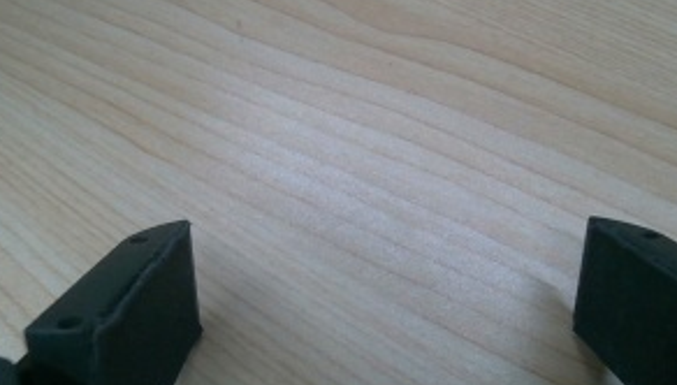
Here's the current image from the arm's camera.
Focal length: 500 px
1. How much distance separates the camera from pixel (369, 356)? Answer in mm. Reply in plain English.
Pixel (369, 356) sits 101 mm from the camera.
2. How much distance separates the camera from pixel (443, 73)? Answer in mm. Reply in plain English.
Pixel (443, 73) sits 140 mm from the camera.
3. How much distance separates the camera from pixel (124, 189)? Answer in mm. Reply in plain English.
Pixel (124, 189) sits 122 mm from the camera.
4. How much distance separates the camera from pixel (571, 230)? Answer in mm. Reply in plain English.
Pixel (571, 230) sits 114 mm from the camera.
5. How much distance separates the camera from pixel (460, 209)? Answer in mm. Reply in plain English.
Pixel (460, 209) sits 118 mm from the camera.
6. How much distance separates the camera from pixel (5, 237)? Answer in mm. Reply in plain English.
Pixel (5, 237) sits 115 mm from the camera.
